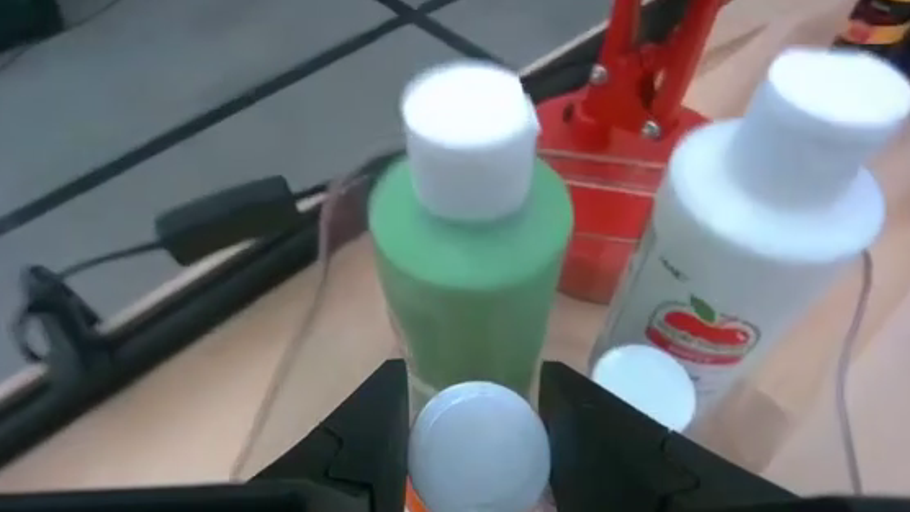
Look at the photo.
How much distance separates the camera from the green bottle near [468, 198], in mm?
It's roughly 111 mm from the lens.
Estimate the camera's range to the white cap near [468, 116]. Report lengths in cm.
Its depth is about 10.2 cm.
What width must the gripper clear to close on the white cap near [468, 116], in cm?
It's about 2.6 cm across.
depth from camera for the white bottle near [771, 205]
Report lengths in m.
About 0.118 m from the camera.
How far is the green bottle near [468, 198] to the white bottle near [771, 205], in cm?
Straight line: 6.9 cm.
